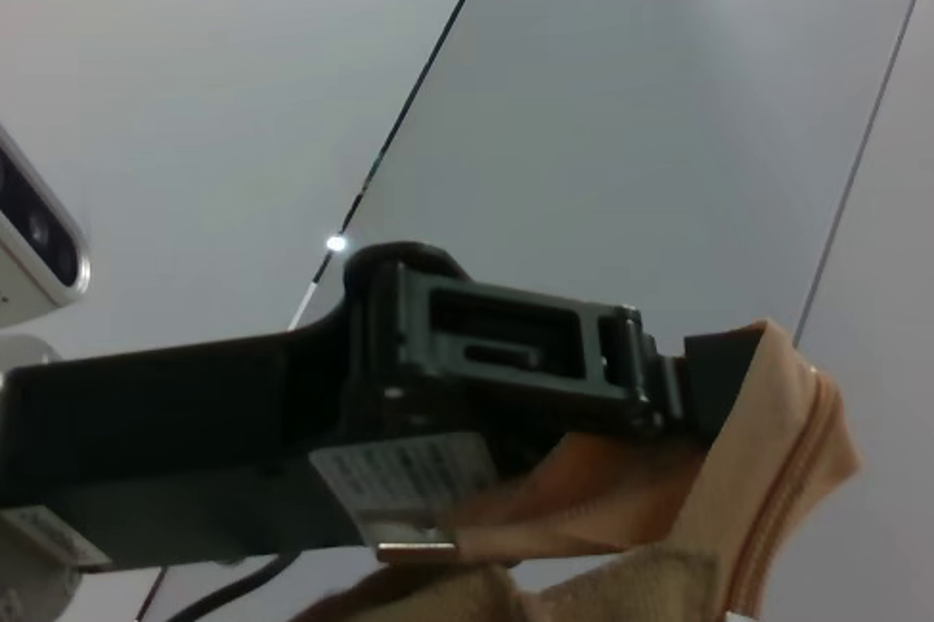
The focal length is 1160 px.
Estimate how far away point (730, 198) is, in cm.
67.4
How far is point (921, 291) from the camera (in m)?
0.563
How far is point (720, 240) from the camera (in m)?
0.660
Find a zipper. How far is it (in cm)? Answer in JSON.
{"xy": [766, 534], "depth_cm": 18.1}
